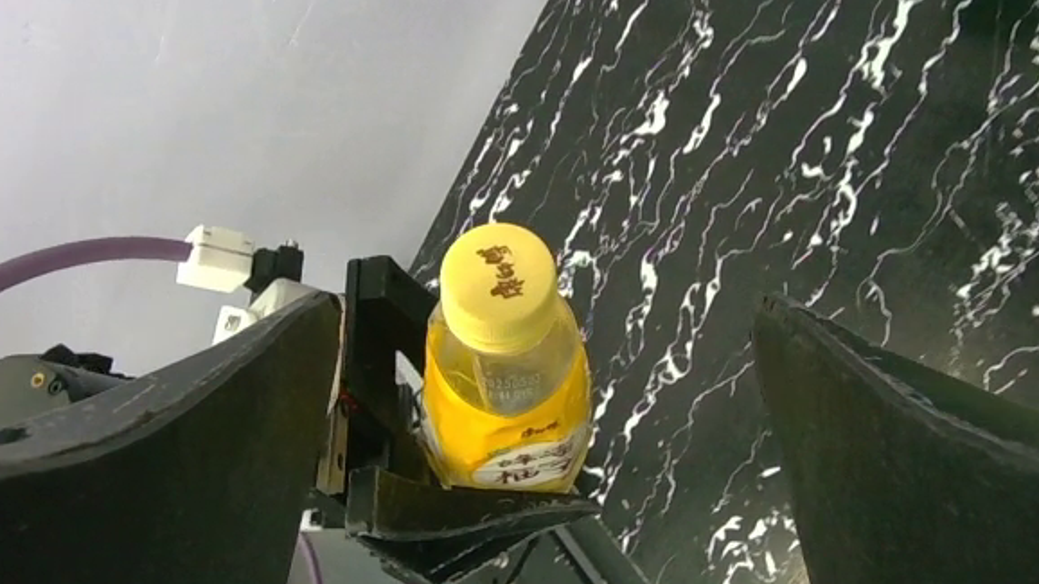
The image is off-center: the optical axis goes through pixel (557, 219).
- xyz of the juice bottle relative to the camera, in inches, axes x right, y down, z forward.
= -0.5, 1.7, 7.8
